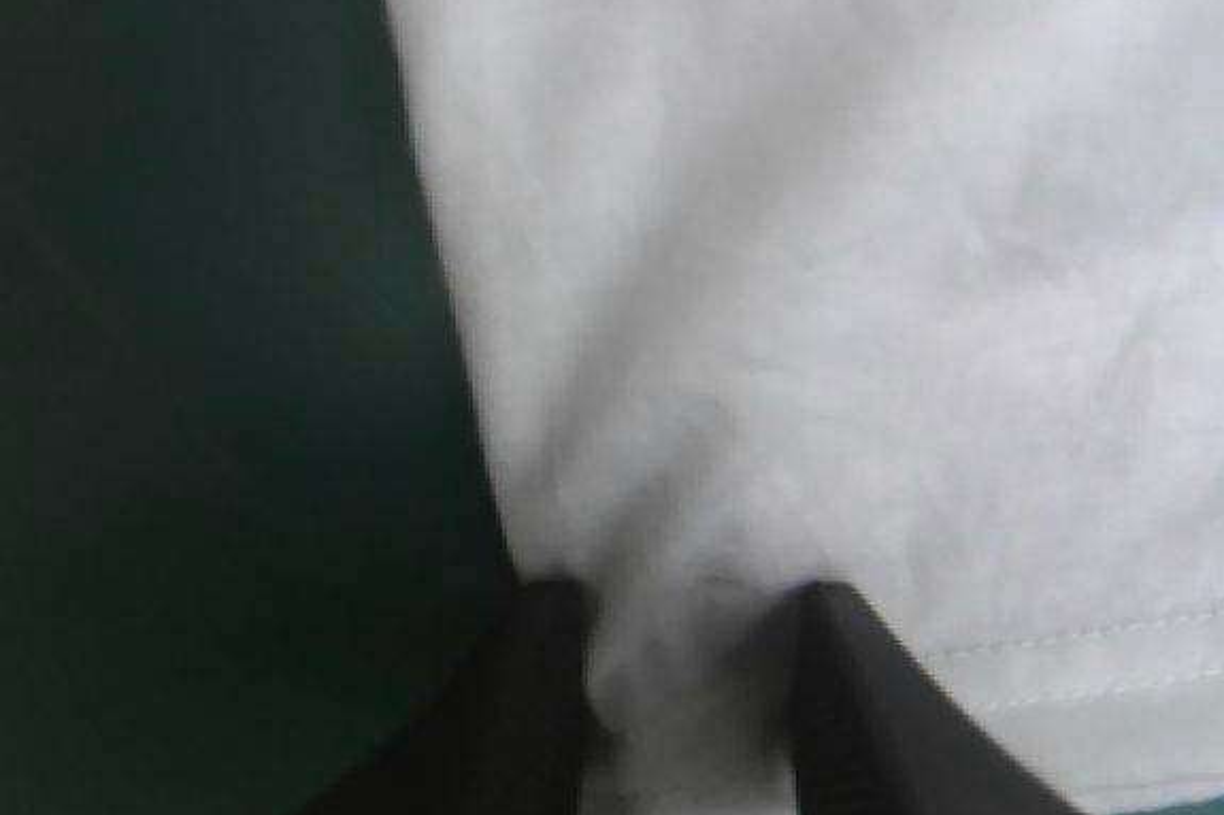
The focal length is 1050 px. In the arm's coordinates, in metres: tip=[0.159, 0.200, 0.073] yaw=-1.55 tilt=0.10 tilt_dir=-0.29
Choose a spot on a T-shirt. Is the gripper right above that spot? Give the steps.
T-shirt: pixel (895, 241)
Spot straight below the gripper: (690, 656)
Error right in the image ≈ 0.019 m
Error up in the image ≈ 0.050 m
Image right, in the arm's axes = (cos(yaw), sin(yaw)) = (cos(-1.55), sin(-1.55)) = (0.021, -1.000)
Image up, in the arm's axes = (-sin(yaw), cos(yaw)) = (1.000, 0.021)
Move = error right * image right + error up * image up = 0.019 * (0.021, -1.000) + 0.050 * (1.000, 0.021) = (0.050, -0.018) m
Goal = tip + move = (0.159, 0.200) + (0.050, -0.018) = (0.209, 0.182) m
Distance to move = sqrt(0.050^2 + (-0.018)^2) = 0.053 m
Lined up (within 0.02 m)? 0.053 >= 0.02, so no
